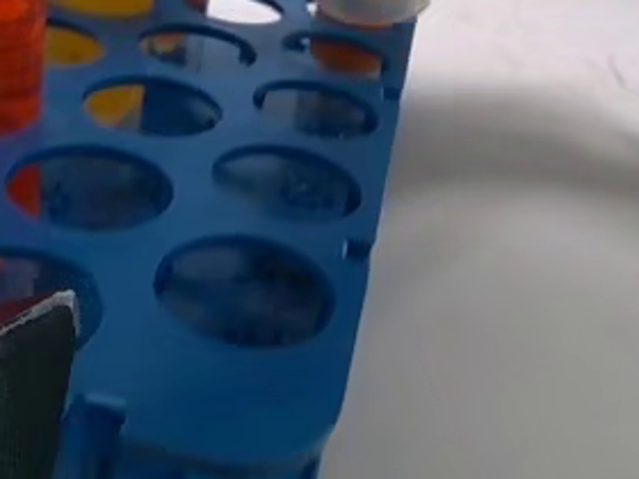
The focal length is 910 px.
The camera sees point 309,10 at a depth of 10.1 inches.
The photo places point 254,124 at a depth of 7.4 inches.
Point 311,108 sits 8.3 inches from the camera.
